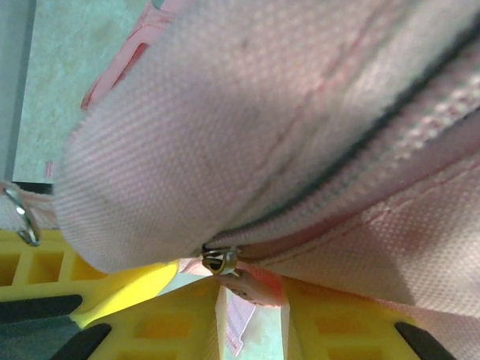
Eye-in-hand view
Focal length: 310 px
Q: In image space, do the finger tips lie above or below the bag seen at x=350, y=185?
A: below
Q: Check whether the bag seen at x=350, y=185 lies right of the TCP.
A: yes
